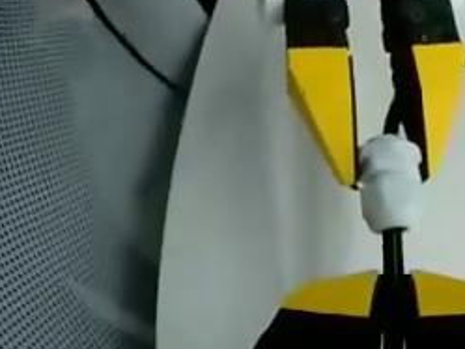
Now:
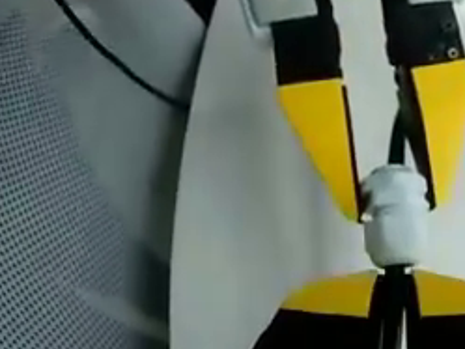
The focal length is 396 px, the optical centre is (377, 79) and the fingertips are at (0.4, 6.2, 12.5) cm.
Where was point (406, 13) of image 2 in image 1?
[407, 1]
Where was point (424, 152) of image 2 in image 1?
[420, 126]
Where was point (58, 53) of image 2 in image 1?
[66, 24]
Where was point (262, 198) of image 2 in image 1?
[257, 191]
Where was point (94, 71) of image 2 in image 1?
[99, 46]
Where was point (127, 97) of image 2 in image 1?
[129, 76]
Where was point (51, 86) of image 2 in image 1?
[56, 56]
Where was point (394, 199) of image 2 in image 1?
[390, 165]
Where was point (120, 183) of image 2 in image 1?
[115, 169]
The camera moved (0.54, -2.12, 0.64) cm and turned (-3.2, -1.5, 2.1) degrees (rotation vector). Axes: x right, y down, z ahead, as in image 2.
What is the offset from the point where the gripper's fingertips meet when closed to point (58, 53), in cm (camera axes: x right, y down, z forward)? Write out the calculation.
In image 1: (66, 24)
Lens distortion: too large to triangulate
Depth by eye ≈ 18.5 cm
Right of the camera ≈ -19.6 cm
Down from the camera ≈ -1.6 cm
From the fingertips = (right, down, depth) − fingertips = (-19.6, -1.6, 18.5) − (0.4, 6.2, 12.5) = (-20.0, -7.8, 6.0) cm
Between the fingers? no
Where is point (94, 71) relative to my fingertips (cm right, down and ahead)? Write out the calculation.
In image 1: (99, 46)
Lens distortion: too large to triangulate
Depth by eye ≈ 21.1 cm
Right of the camera ≈ -18.5 cm
Down from the camera ≈ -0.5 cm
From the fingertips = (right, down, depth) − fingertips = (-18.5, -0.5, 21.1) − (0.4, 6.2, 12.5) = (-18.9, -6.7, 8.6) cm
Between the fingers? no
